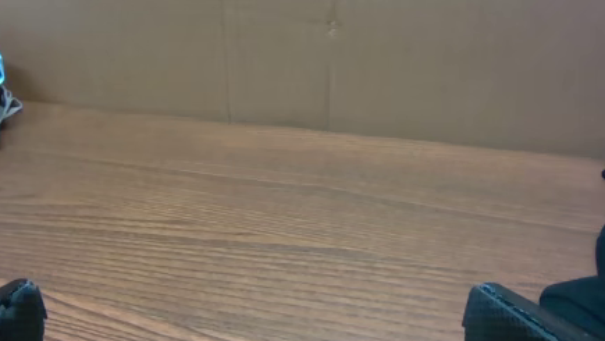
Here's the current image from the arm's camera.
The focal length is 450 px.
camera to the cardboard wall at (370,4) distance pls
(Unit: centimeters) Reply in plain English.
The distance from the camera to the cardboard wall at (370,4) is 56.7 centimeters.
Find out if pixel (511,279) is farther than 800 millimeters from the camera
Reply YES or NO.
NO
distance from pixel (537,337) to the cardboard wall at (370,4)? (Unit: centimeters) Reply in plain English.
A string stretched from pixel (537,337) to the cardboard wall at (370,4) would measure 54.5 centimeters.
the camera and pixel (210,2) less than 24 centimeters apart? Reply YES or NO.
NO
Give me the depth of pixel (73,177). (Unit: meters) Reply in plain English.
Relative to the camera, pixel (73,177) sits at a depth of 0.509 meters.
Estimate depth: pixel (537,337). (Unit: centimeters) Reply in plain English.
The z-distance from the camera to pixel (537,337) is 7.8 centimeters.
